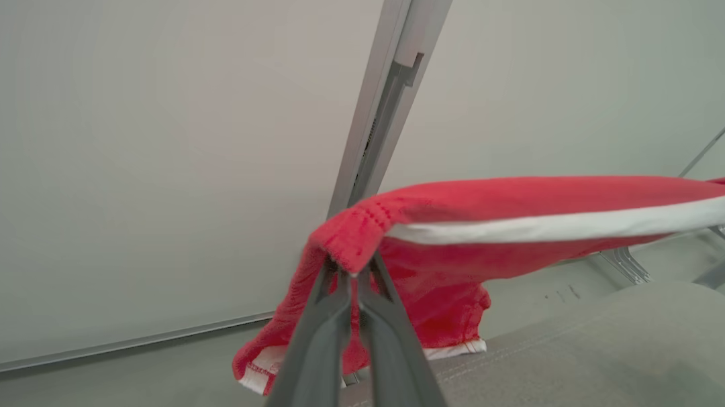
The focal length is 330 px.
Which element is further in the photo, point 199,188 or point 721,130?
point 721,130

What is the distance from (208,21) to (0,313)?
1.232 feet

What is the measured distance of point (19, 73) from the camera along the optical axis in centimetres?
20.4

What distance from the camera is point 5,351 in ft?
1.181

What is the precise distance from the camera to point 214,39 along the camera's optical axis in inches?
9.36

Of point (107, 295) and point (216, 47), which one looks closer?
point (216, 47)

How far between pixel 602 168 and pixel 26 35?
2.619ft

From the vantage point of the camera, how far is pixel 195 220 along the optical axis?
0.344m

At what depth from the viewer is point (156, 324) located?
434 millimetres

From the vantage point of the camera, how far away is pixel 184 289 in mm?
409

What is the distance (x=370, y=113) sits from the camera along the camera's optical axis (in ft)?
1.119

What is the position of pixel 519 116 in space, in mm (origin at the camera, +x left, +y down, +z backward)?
(-200, -112, -427)

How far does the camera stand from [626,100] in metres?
0.495

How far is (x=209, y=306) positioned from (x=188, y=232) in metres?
0.151

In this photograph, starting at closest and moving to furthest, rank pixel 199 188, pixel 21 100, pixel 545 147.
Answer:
1. pixel 21 100
2. pixel 199 188
3. pixel 545 147

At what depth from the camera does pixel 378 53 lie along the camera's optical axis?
29.9cm

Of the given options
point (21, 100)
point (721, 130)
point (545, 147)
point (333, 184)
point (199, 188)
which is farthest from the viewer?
point (721, 130)

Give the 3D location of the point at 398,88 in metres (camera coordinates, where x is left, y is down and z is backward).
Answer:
(-0.035, -0.115, -0.334)

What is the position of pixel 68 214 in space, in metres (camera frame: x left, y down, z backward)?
(0.261, 0.010, -0.283)

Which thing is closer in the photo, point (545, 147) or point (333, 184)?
point (333, 184)

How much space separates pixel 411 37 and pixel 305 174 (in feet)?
0.559

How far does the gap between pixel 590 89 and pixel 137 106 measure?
1.712ft

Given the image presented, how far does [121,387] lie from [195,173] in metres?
0.303
